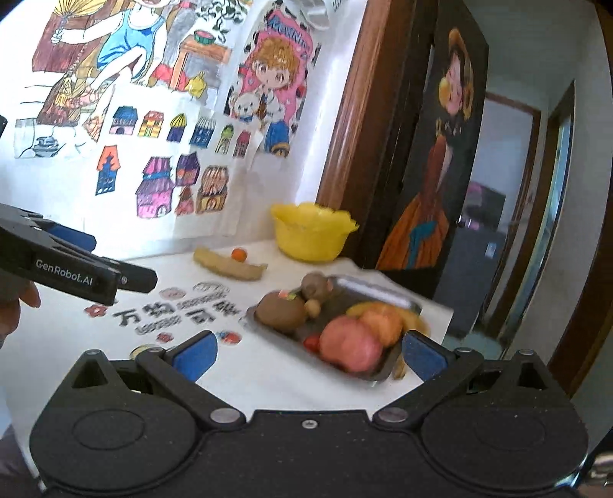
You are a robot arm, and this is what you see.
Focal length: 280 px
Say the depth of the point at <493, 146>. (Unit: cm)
193.8 cm
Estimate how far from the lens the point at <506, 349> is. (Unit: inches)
53.8 in
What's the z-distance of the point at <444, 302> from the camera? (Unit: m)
1.837 m
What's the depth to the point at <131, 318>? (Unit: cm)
29.6 cm
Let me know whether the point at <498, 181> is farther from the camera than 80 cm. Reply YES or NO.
YES
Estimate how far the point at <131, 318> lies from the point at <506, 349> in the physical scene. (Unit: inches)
71.6 in
